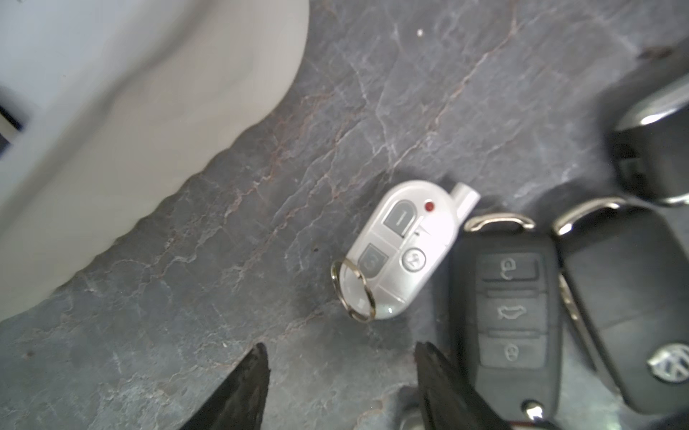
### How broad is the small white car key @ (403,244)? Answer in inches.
Looks like 1.2 inches.

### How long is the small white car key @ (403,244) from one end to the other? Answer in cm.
Estimated 5.9 centimeters.

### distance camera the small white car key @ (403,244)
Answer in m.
It's 0.090 meters away.

